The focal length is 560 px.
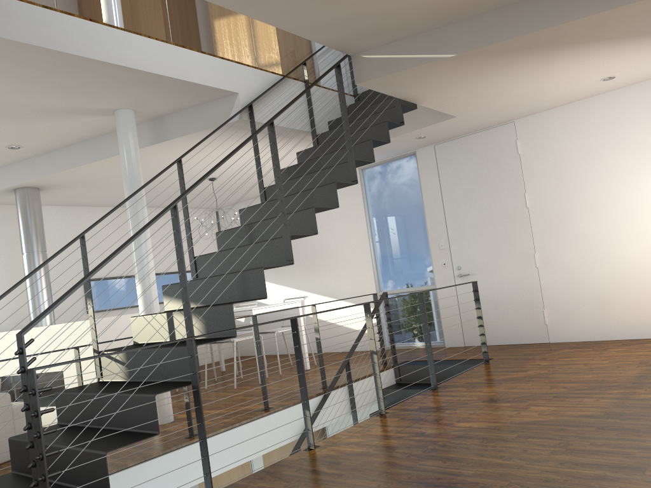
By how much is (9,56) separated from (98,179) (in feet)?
7.87

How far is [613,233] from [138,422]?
436cm

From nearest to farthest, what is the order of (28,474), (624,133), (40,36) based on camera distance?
(28,474) → (40,36) → (624,133)

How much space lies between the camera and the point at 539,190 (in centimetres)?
543

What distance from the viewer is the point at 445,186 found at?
6.04 m

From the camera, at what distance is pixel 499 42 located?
352 centimetres

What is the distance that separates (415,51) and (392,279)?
3309 millimetres

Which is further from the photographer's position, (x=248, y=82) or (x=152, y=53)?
(x=248, y=82)

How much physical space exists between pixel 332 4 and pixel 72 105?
212 cm

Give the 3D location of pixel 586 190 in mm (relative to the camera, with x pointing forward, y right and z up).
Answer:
(5158, 2389, 627)

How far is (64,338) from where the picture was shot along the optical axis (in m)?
4.68

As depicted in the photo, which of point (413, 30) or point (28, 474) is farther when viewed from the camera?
point (413, 30)

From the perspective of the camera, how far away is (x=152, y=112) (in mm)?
4476

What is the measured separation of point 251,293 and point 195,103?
6.73 feet

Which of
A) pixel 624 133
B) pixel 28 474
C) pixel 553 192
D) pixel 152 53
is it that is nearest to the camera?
pixel 28 474

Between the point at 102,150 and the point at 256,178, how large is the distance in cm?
203

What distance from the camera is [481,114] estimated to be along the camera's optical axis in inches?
202

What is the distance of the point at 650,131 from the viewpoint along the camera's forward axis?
4.81m

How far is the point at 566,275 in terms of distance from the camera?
17.4 feet

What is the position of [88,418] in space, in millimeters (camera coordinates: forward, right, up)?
(2747, -1154, -779)

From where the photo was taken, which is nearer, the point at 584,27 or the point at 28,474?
the point at 28,474

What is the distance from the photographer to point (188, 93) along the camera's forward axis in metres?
4.17

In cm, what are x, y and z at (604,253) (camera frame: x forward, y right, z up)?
(509, 252, 5)
